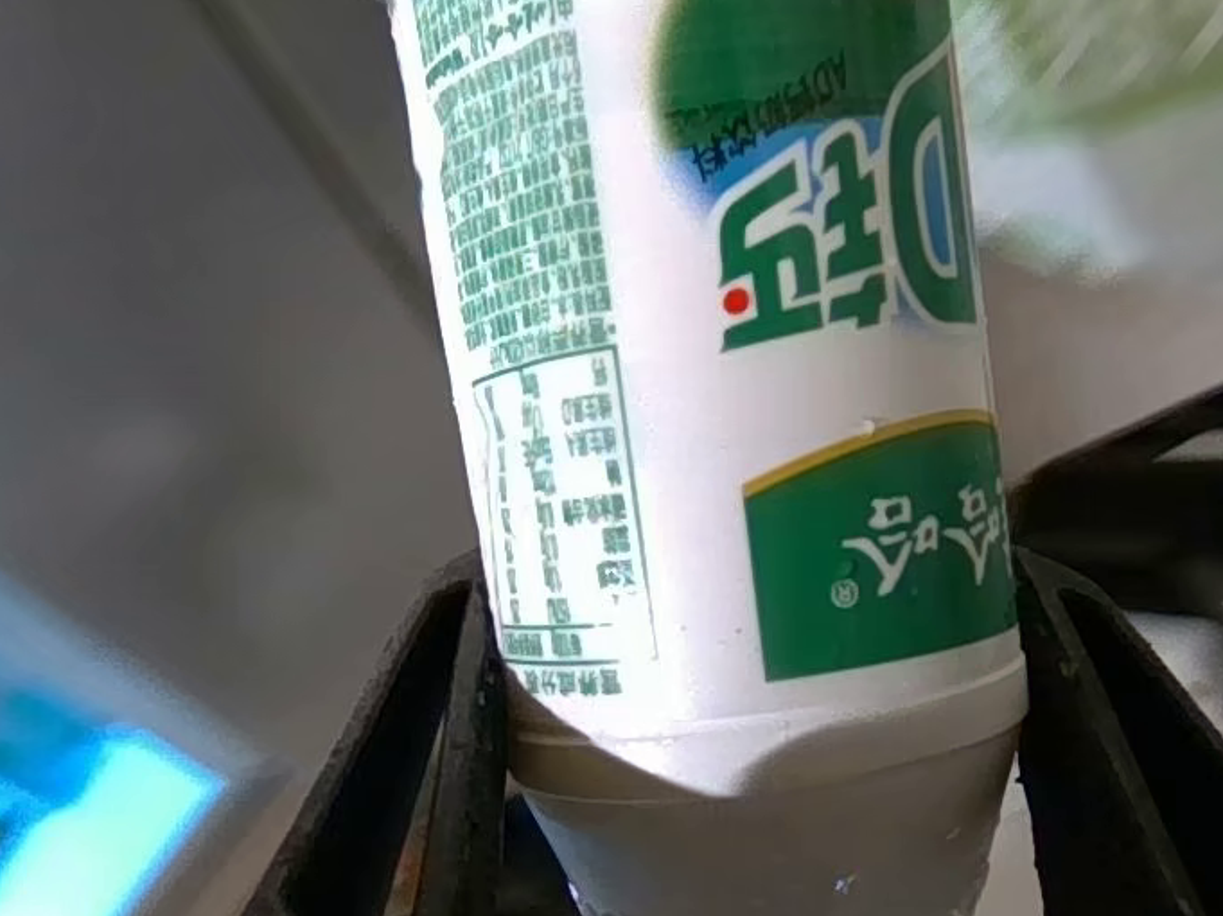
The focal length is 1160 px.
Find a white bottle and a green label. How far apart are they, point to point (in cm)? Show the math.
White bottle: at (686, 130), depth ~ 9.8 cm
Green label: at (879, 528), depth ~ 10.4 cm
Offset in the image plane ~ 3.8 cm
Depth offset = 10.4 - 9.8 = 0.6 cm
Total distance = sqrt(offset in the image plane**2 + depth offset**2) = sqrt(3.8**2 + 0.6**2) = 3.8 cm
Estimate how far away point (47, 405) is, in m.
0.722
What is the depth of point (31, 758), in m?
1.008
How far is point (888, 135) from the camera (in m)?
0.103
